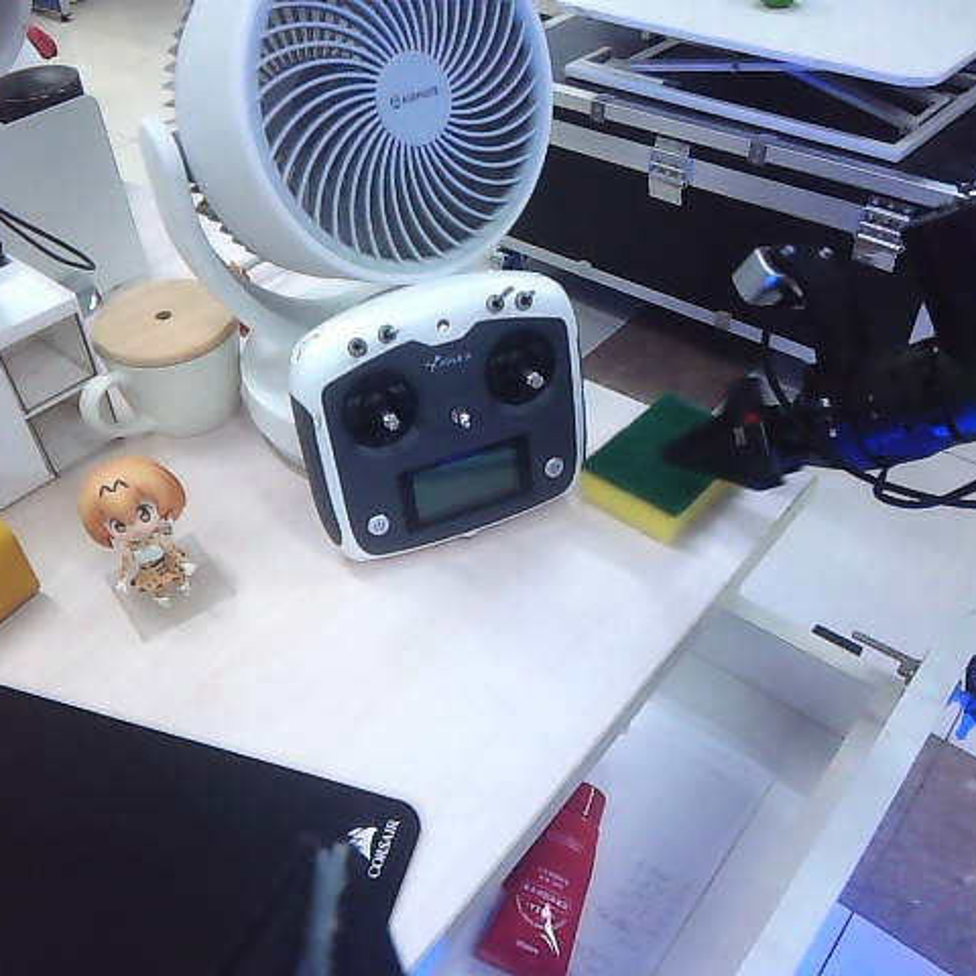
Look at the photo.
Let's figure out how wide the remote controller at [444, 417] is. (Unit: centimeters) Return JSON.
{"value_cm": 17.2}
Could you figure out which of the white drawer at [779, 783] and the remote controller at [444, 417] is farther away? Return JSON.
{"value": "white drawer"}
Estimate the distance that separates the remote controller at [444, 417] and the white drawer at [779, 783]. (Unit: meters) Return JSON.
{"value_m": 0.339}
